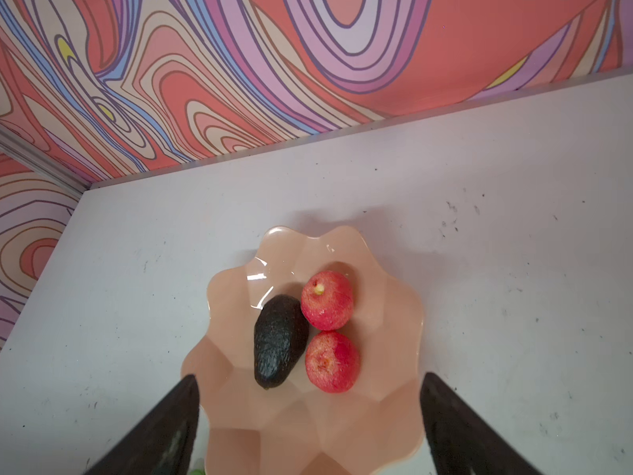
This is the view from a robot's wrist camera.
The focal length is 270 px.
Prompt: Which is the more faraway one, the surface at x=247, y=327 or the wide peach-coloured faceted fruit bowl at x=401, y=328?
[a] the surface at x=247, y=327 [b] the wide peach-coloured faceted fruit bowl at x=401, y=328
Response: a

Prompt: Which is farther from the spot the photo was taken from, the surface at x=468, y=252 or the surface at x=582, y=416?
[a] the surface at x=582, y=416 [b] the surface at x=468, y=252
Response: b

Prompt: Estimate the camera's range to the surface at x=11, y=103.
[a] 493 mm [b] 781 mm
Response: a

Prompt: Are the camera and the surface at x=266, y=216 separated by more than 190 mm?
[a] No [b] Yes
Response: b

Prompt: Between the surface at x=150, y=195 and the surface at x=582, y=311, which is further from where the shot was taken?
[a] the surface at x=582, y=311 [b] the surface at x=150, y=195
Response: b

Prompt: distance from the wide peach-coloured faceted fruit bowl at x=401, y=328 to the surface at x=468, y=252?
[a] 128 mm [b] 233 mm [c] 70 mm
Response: a

